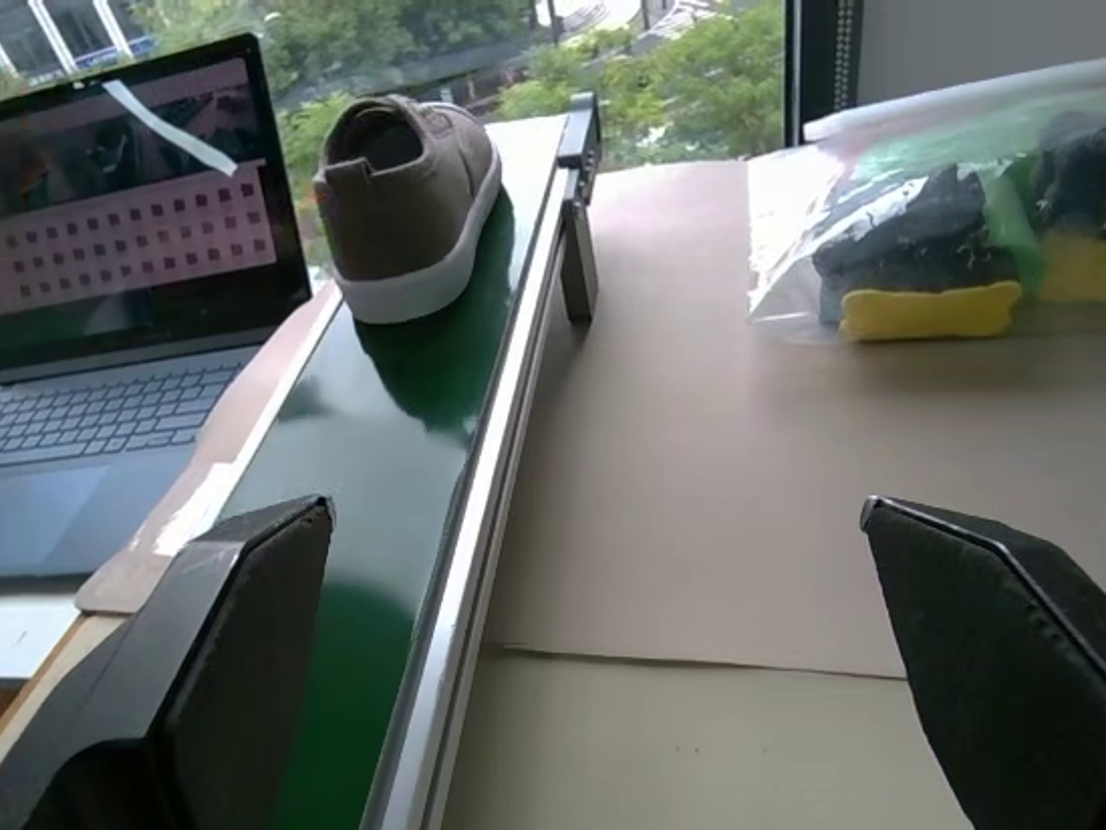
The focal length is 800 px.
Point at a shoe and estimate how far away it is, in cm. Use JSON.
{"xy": [407, 180], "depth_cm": 29.3}
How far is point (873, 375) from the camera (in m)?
0.34
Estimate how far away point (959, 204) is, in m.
0.32
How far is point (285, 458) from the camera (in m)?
0.26
